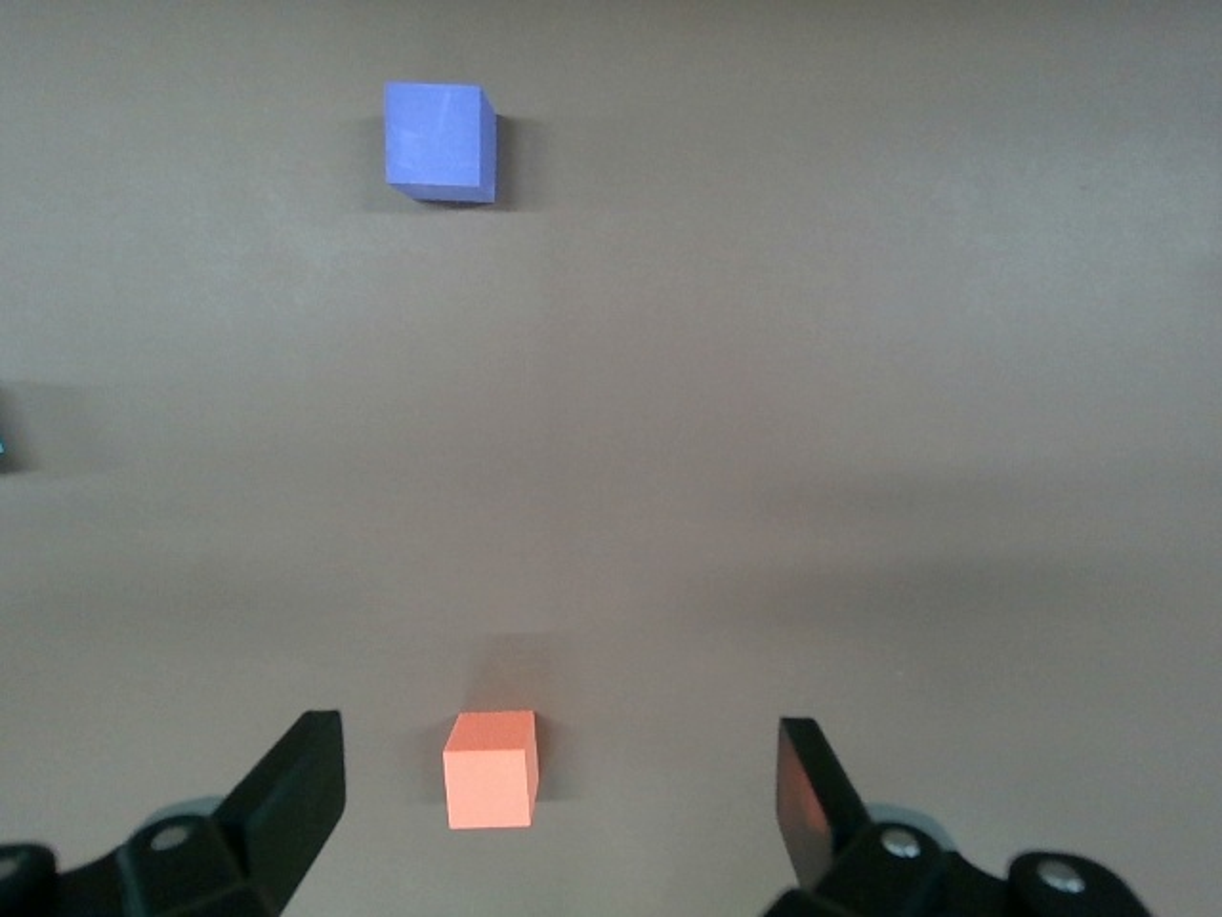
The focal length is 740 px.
Edge to edge, how wide is the orange block at <493, 768>?
Answer:
~7.1 centimeters
If I drew a straight line from the orange block at <493, 768> to the purple block at <442, 144>, how long would it be?
Answer:
~43.0 centimeters
